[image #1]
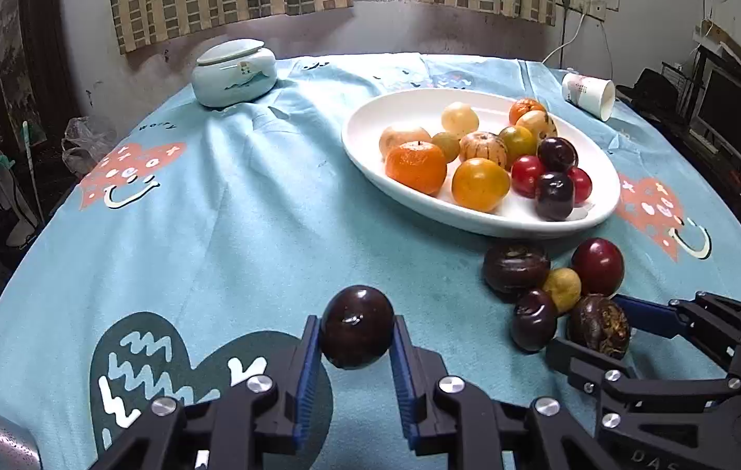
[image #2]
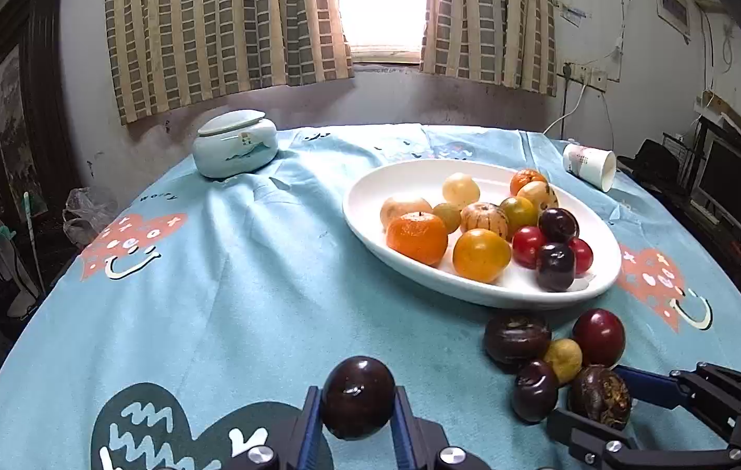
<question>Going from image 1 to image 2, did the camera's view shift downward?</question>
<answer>No</answer>
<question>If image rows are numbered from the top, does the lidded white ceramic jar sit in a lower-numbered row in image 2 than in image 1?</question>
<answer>No</answer>
